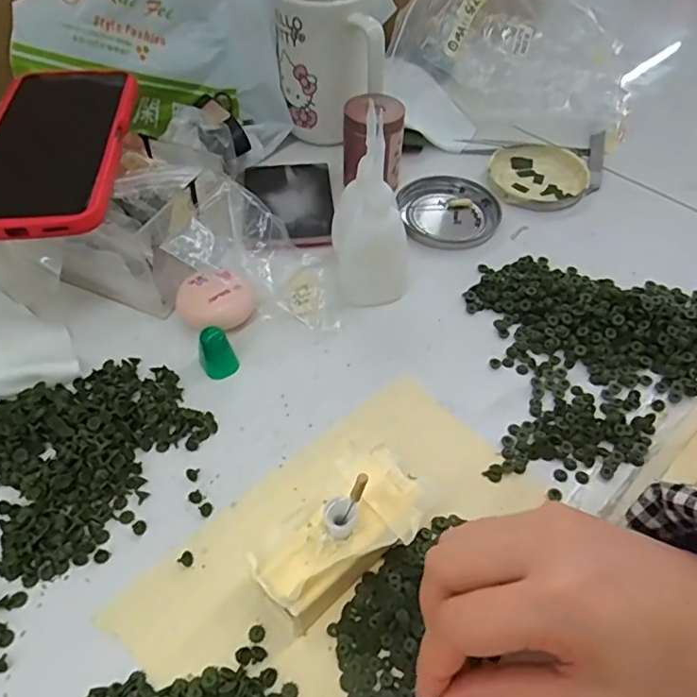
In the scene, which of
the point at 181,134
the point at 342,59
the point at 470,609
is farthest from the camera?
the point at 342,59

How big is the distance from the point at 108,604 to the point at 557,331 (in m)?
0.291

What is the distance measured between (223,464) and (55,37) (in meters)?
0.332

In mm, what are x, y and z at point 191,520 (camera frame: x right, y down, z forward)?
(-79, 87, 285)

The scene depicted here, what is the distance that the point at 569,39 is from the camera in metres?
0.512

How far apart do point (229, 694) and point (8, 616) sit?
109 millimetres

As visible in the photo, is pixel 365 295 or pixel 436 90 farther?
pixel 436 90

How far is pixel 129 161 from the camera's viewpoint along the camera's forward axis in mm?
360

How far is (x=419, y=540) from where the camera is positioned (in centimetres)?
27.7

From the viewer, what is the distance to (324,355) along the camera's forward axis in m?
0.354

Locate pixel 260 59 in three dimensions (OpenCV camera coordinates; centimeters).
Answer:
(-7.2, -23.7, 47.1)

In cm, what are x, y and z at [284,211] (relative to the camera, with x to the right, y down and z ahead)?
(-4.8, -10.4, 43.2)

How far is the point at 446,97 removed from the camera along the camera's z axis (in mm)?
522

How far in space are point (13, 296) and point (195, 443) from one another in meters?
0.176

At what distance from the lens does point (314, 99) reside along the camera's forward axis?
0.464 metres

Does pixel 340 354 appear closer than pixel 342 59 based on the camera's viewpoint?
Yes

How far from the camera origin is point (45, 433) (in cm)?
30.7

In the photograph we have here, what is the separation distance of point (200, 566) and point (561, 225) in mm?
392

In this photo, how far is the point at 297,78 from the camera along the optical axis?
0.459m

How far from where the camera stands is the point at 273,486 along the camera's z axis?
0.297 m

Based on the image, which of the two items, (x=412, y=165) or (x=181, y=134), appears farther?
(x=412, y=165)

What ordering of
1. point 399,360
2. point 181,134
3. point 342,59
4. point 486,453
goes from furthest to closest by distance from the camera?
point 342,59, point 181,134, point 399,360, point 486,453

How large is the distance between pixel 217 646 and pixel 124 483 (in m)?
0.096
